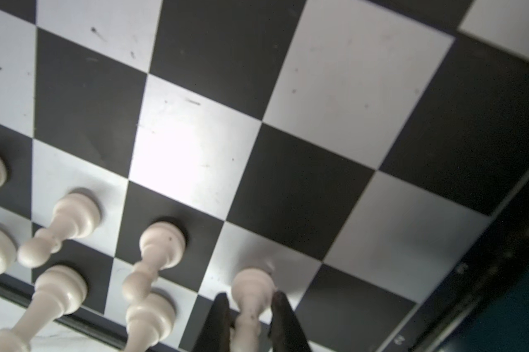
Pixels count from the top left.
Operator: To point the jaws dead-on at the white pawn near (250, 284), how much should they move horizontally and vertically in the gripper frame in mm?
Robot: 2 mm to the right and 5 mm up
